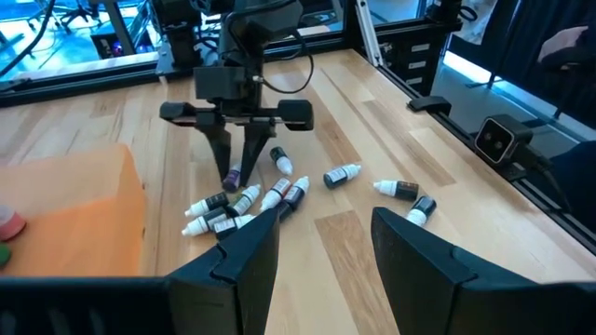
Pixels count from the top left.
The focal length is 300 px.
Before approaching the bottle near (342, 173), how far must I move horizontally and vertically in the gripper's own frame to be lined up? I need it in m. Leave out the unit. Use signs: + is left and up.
[-0.038, -0.069]
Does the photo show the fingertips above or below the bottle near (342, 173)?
Below
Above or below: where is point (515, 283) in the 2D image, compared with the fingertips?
Below
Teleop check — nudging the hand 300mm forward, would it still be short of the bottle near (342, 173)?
No
